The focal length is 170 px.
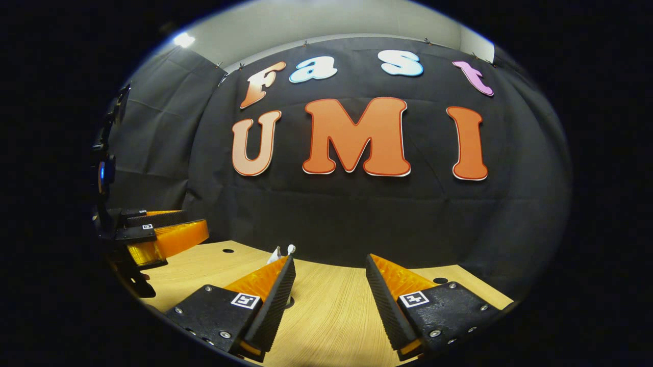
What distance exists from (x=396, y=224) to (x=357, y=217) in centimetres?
12.7

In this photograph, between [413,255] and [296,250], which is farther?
[296,250]

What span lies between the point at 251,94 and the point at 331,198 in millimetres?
750

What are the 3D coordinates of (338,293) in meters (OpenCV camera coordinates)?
(0.033, 0.337, 0.374)

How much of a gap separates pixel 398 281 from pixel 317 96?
0.679 meters

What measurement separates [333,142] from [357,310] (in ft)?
1.817

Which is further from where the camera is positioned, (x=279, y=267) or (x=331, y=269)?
(x=331, y=269)

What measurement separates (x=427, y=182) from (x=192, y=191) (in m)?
1.110

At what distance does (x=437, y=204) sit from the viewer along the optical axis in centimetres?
43.0

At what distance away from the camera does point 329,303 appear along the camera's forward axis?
31.7 centimetres

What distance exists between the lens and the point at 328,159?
531mm

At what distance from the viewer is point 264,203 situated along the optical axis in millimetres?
624

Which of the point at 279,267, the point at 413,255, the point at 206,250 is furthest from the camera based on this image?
the point at 206,250

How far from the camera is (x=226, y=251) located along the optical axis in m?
0.608

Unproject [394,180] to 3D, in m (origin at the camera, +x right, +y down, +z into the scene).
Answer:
(0.205, -0.027, 0.473)

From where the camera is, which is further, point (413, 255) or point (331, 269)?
point (331, 269)

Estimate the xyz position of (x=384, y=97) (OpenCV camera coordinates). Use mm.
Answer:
(203, -364, 479)

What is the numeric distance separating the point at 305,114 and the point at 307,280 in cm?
66.7

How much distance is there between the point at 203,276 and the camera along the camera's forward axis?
325 mm

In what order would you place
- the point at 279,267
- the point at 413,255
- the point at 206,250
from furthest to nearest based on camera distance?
the point at 206,250, the point at 413,255, the point at 279,267

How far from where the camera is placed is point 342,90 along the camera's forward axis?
0.529 meters

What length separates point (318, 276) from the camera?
19.23 inches

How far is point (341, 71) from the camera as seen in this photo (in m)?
0.541
